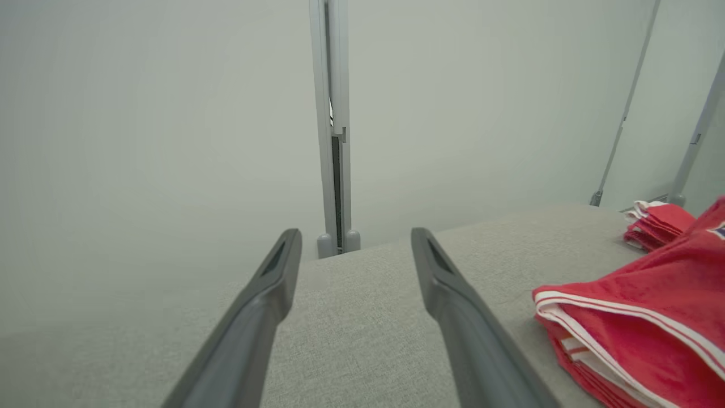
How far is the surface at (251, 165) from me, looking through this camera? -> 58.8 centimetres
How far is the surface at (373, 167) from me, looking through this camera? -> 69.2 centimetres
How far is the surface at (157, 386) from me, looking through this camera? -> 21.2 centimetres
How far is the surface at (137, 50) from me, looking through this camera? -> 44.8 centimetres
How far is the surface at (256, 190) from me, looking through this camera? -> 61.2 centimetres
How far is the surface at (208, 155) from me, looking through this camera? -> 55.0 centimetres
